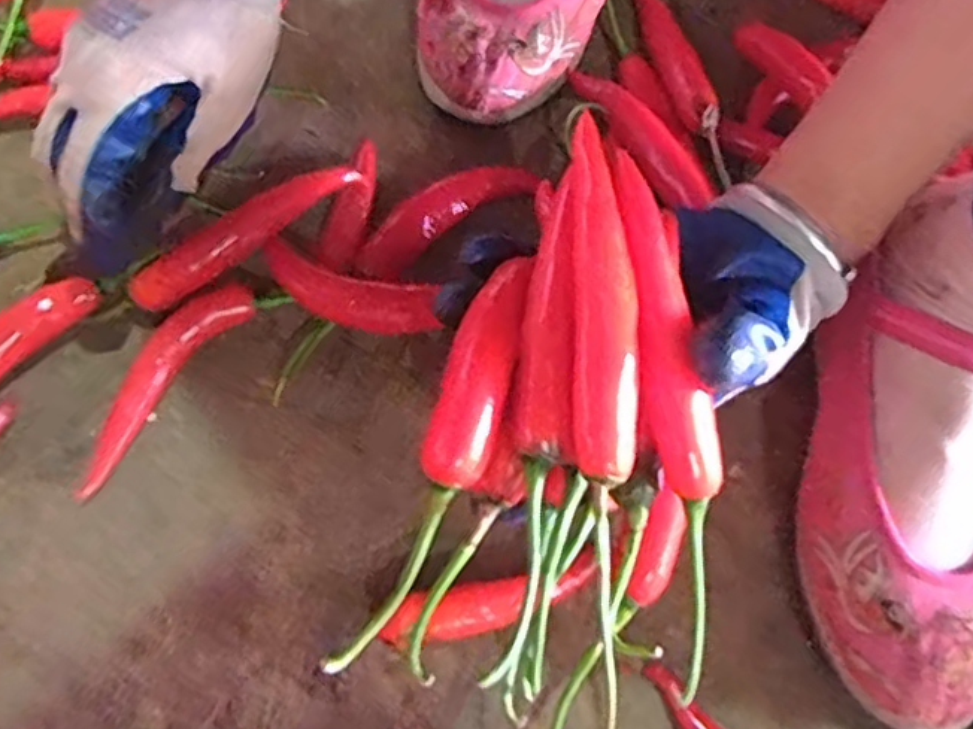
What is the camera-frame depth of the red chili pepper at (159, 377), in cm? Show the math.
Edges: (278, 293), (75, 496)
Physical size parallel to the image plane: about 12.9 cm
Size in pixels = sqrt((278 - 75)^2 + (496 - 293)^2) = 287 px
Focal length: about 830 px
Distance = focal length * physical size / size in pixels = 830 * 12.9 / 287 = 37.3 cm
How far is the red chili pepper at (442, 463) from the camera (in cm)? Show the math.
Edges: (518, 257), (352, 663)
Physical size parallel to the image plane: about 13.6 cm
Size in pixels = sqrt((518 - 352)^2 + (663 - 257)^2) = 439 px
Distance = focal length * physical size / size in pixels = 830 * 13.6 / 439 = 25.7 cm
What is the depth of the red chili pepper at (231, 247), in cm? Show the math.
Edges: (133, 303), (349, 166)
Physical size parallel to the image plane: about 11.8 cm
Size in pixels = sqrt((349 - 133)^2 + (303 - 166)^2) = 256 px
Distance = focal length * physical size / size in pixels = 830 * 11.8 / 256 = 38.3 cm
